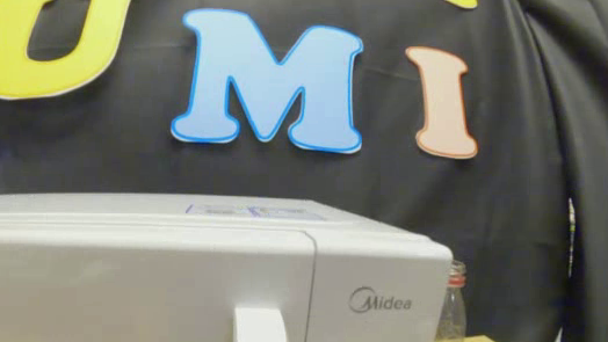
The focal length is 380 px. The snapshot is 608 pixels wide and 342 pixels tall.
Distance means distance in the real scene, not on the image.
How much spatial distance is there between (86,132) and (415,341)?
607 millimetres

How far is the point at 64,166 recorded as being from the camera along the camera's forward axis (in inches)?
21.11

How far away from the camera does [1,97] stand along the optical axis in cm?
49.9

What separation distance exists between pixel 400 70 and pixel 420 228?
0.410 meters

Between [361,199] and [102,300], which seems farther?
[361,199]

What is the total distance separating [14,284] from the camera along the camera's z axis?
0.126 meters

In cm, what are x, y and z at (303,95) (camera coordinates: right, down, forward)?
(0.2, -17.0, 71.7)

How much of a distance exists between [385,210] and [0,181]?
0.743 meters

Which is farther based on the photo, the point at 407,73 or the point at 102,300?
the point at 407,73

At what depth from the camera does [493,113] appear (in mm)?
903

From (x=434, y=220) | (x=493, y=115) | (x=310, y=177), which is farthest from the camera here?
(x=493, y=115)

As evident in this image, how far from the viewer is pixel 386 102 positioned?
0.791 meters

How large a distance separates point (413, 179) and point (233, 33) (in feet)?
1.645

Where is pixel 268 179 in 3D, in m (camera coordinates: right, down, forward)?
(-0.064, 0.016, 0.672)

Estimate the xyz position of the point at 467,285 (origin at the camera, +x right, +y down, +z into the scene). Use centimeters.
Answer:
(39.4, 27.8, 77.7)

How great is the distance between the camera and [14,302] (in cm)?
12.5

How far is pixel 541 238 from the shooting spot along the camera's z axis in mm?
811

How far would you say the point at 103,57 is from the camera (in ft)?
1.902

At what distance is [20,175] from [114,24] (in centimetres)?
35.9

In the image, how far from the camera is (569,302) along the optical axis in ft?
2.466

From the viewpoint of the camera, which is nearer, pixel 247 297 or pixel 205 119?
pixel 247 297

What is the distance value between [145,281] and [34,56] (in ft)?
2.155

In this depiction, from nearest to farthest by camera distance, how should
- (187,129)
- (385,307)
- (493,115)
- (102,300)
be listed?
1. (102,300)
2. (385,307)
3. (187,129)
4. (493,115)
